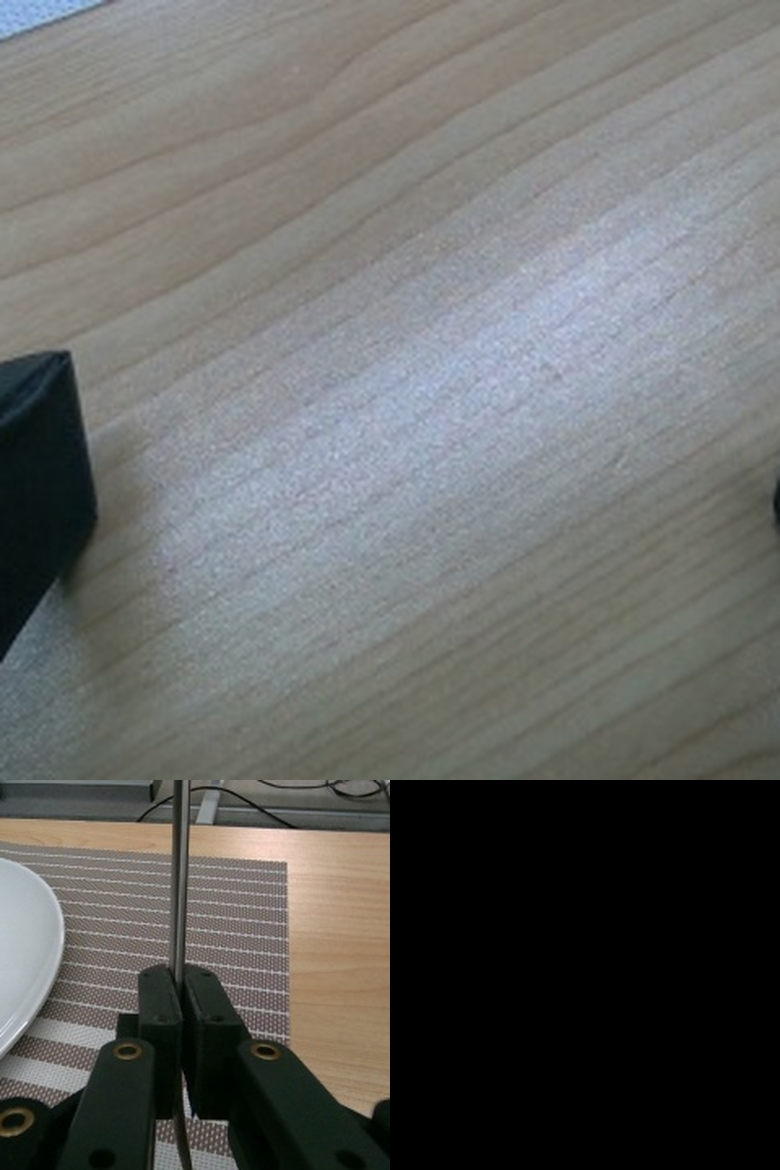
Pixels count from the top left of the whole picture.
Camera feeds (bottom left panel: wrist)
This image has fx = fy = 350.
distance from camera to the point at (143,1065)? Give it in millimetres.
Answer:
67 mm
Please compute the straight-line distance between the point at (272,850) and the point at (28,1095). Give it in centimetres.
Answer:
22.9 cm
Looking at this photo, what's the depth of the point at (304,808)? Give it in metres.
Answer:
1.554 m
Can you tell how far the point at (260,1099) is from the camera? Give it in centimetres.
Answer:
6.4 cm
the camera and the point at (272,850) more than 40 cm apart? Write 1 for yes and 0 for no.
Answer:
0
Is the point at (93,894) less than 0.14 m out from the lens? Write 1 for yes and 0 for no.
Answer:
0
